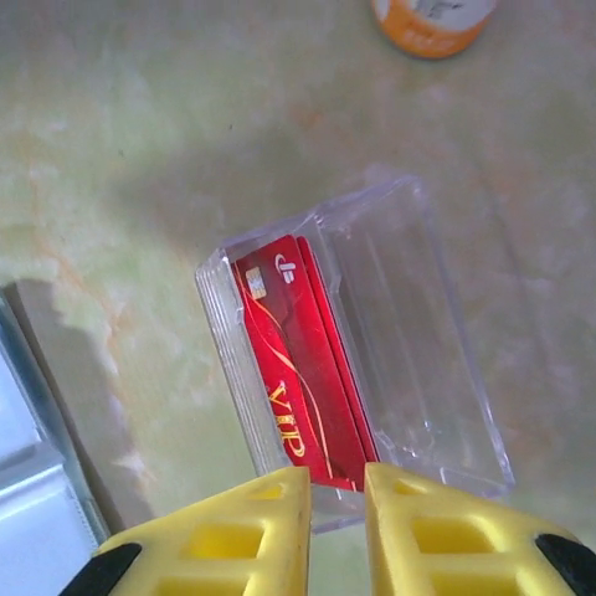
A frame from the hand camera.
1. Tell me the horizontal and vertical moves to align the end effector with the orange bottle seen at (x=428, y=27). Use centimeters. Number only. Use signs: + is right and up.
[3.8, 9.0]
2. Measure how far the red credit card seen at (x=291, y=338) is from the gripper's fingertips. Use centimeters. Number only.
8.1
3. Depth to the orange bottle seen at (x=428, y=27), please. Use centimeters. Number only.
19.0
